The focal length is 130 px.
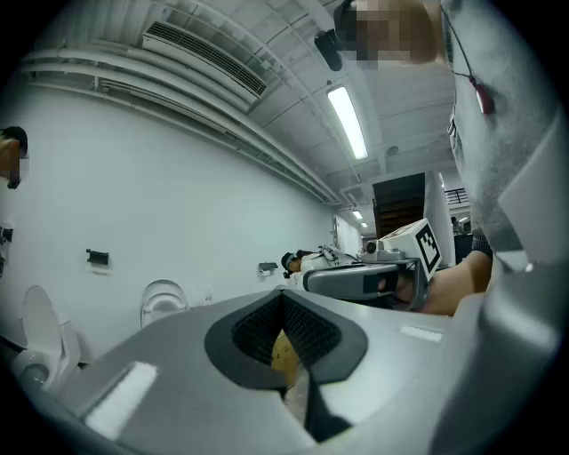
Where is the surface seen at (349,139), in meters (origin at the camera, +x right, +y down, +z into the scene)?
(0.900, -1.108, 1.451)

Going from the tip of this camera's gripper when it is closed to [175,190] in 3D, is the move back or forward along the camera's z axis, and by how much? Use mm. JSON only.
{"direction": "forward", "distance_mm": 949}

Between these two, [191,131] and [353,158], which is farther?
[353,158]

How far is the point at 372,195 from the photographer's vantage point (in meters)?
3.54

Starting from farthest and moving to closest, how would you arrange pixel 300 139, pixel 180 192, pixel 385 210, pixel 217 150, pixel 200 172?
pixel 385 210 → pixel 300 139 → pixel 217 150 → pixel 200 172 → pixel 180 192

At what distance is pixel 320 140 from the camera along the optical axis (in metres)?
1.94

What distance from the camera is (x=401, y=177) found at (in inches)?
92.47

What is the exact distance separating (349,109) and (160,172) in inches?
77.25

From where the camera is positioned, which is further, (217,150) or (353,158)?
(353,158)

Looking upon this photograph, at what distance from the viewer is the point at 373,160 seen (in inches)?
85.00

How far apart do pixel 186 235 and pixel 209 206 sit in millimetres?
384

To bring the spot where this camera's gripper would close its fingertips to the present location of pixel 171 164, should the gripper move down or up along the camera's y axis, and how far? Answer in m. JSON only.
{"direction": "up", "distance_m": 0.643}

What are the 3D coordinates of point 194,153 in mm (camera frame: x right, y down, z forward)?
(-950, -791, 1217)

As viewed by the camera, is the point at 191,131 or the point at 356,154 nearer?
the point at 191,131

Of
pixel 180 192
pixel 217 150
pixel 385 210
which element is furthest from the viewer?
pixel 385 210

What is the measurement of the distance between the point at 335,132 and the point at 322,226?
239.5cm

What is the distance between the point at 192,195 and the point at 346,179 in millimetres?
3255

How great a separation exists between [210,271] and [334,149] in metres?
2.63

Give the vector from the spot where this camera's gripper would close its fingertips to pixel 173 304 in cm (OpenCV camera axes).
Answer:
(-78.2, 52.5, 61.8)

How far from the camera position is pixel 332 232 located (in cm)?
406.4

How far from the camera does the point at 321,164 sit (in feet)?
8.44

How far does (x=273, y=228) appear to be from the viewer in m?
2.04

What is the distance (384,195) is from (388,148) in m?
1.59

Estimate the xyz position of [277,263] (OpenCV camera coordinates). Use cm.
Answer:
(-4.2, 58.9, 198.0)

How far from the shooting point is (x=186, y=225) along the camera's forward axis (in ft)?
3.66

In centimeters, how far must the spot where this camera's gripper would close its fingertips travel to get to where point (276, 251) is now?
193.9

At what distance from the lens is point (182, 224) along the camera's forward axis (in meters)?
1.09
